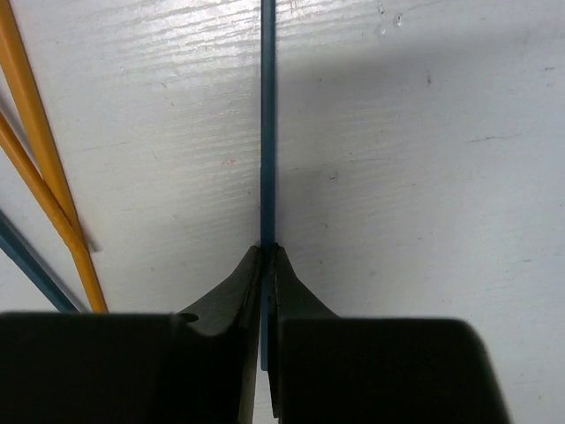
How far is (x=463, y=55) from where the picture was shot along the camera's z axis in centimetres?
11.7

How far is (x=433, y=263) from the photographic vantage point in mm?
150

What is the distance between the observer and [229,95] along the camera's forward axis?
0.406ft

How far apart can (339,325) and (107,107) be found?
0.127m

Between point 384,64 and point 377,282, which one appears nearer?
point 384,64

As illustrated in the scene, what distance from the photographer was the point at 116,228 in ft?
0.479

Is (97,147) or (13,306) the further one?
(13,306)

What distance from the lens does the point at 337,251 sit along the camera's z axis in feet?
0.489

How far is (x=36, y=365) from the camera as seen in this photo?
3.1 centimetres

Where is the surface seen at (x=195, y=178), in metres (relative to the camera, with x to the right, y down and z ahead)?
(-0.034, -0.015, 0.137)

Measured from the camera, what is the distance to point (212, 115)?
127mm

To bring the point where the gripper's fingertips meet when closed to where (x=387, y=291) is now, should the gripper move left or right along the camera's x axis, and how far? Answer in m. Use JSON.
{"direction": "right", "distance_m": 0.054}

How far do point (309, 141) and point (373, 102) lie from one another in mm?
27

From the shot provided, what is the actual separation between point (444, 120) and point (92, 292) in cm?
16.5

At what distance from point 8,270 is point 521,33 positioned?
0.740ft

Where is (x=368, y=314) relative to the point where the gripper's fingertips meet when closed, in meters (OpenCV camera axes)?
(0.047, 0.029, 0.013)

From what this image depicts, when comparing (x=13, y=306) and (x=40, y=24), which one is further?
(x=13, y=306)

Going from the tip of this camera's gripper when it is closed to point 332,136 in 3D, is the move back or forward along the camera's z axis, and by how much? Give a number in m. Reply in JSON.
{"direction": "back", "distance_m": 0.020}

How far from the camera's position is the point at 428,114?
125 mm

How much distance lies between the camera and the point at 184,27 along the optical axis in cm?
11.5

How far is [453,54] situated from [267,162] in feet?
0.245

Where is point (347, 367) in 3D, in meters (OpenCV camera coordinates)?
(0.006, 0.013, 0.031)

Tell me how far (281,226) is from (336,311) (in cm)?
5.1

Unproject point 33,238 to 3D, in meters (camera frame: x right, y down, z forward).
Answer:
(-0.109, 0.009, 0.149)

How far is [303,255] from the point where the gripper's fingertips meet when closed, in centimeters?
1.5
